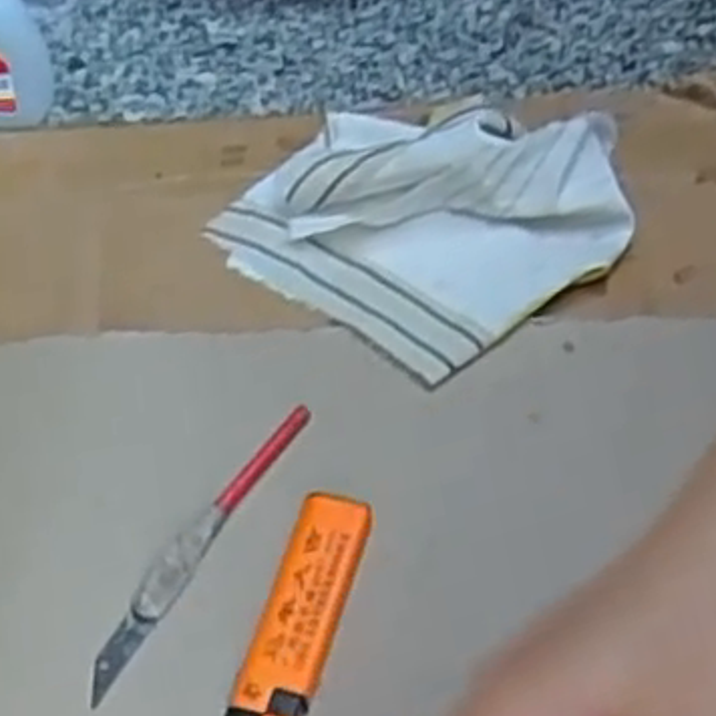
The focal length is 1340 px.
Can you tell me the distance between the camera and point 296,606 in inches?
16.34

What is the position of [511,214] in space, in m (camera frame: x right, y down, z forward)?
(0.059, -0.055, 0.510)

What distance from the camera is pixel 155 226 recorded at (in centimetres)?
53.1

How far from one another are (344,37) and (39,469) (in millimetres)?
265

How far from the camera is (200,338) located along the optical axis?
19.38 inches

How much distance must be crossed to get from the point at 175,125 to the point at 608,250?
0.642 ft

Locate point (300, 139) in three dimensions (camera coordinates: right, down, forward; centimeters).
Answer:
(-2.4, -9.3, 56.8)

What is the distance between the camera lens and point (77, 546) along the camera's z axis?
0.441 m

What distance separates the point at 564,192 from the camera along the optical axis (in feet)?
1.672

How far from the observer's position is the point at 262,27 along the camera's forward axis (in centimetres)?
62.1

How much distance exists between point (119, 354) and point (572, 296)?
6.66 inches

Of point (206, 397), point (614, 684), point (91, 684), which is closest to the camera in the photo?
point (614, 684)

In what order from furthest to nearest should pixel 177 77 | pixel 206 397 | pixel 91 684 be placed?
pixel 177 77
pixel 206 397
pixel 91 684

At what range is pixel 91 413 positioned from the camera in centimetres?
47.2

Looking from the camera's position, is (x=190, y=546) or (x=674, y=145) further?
(x=674, y=145)

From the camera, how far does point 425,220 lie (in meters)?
0.515

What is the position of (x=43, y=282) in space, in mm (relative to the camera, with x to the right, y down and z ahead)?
(-121, -29, 510)

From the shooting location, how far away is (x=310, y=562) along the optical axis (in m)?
0.424

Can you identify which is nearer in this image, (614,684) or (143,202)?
(614,684)

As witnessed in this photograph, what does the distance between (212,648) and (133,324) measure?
0.443 ft

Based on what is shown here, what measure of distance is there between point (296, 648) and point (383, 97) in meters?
0.275

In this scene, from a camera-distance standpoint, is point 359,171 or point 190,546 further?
point 359,171

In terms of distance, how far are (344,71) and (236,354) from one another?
17.2cm
